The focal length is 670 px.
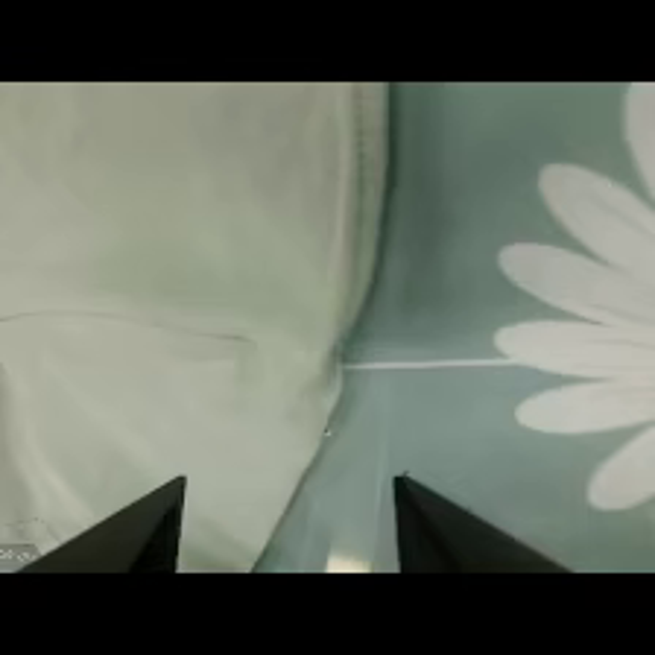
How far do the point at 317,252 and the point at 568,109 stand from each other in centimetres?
7.2

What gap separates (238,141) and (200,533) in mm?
182

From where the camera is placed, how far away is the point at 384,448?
220mm

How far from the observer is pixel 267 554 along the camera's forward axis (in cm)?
28.4

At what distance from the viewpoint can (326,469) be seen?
0.238 metres

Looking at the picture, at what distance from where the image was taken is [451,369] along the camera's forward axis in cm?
19.1

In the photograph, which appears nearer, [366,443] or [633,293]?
[633,293]

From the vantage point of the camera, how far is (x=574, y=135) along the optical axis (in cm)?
14.3

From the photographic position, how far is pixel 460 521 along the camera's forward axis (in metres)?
0.159

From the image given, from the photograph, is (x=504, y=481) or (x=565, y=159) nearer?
(x=565, y=159)

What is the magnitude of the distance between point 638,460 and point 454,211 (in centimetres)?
8.4

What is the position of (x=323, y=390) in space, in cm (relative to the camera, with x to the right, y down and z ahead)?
(1.2, 0.9, 21.5)

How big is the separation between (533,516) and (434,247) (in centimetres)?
9.4

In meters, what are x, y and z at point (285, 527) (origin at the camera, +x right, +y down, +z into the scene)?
(0.000, 0.066, 0.268)

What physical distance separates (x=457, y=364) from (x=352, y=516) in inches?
3.30

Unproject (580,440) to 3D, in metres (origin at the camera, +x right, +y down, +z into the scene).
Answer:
(0.082, 0.021, 0.185)

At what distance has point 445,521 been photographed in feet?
0.521

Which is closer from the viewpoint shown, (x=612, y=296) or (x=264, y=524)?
(x=612, y=296)

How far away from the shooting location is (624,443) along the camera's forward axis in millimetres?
180

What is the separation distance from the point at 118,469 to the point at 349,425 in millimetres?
125

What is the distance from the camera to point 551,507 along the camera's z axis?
0.666 feet
